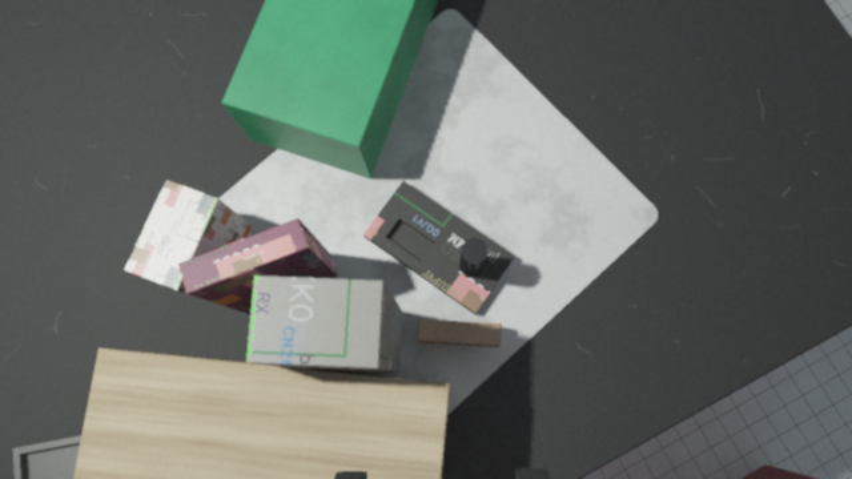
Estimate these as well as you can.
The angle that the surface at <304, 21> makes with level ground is 0°.
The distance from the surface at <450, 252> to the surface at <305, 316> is 7.4 inches.
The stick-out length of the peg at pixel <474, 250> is 2.5 inches.
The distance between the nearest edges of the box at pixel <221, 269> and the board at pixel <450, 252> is 1.2 inches.
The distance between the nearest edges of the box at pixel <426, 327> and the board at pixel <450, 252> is 0.3 inches.
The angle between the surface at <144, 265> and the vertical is 90°.
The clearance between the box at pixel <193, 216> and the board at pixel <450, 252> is 3.6 inches.
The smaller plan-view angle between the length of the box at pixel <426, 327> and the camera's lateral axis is 3°.
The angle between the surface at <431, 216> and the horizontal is 0°.
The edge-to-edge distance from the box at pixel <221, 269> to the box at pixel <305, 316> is 0.6 inches.
